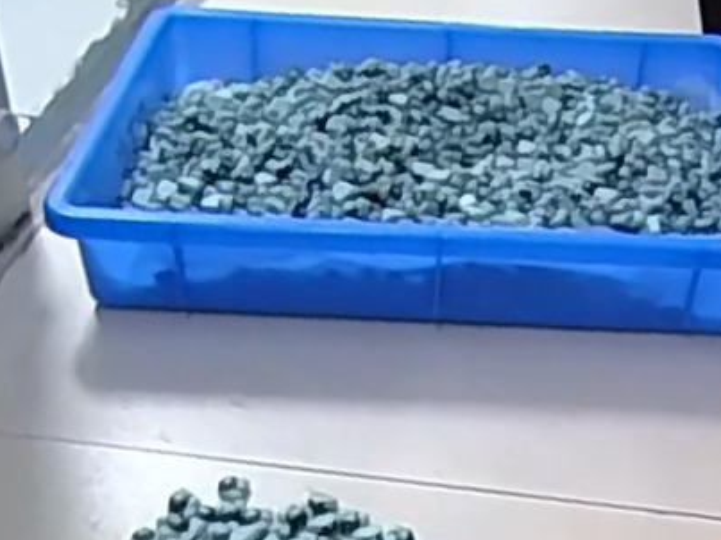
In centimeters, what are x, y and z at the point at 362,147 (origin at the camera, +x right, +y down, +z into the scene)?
(0.1, -6.7, 62.6)

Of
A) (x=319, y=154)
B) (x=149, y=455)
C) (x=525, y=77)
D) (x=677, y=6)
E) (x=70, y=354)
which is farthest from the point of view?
(x=677, y=6)

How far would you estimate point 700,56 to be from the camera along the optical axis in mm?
710

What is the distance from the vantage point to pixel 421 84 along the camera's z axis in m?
0.69

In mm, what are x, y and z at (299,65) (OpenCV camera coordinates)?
(-38, -130, 736)

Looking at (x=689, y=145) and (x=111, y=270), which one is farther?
(x=689, y=145)

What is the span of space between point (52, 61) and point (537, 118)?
664 mm

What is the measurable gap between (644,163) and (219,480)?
0.29m

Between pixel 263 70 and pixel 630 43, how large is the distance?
0.23 meters

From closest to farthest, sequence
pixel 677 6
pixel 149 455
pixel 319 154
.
pixel 149 455
pixel 319 154
pixel 677 6

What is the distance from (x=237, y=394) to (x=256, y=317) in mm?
53

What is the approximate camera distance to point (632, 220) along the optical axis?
0.57m

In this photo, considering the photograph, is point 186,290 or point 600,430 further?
point 186,290

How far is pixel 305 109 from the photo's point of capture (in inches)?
26.14

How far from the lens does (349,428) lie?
508mm

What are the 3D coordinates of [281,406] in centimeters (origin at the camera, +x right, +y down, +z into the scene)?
(-3.6, 6.2, 52.3)

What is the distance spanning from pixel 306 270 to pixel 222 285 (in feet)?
0.14

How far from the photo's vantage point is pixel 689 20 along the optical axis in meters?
1.20

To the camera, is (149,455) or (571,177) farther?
(571,177)

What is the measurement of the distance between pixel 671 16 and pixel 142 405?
2.921ft

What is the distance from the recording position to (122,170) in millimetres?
632

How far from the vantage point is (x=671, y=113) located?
67.5 centimetres

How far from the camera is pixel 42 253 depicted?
2.014 ft
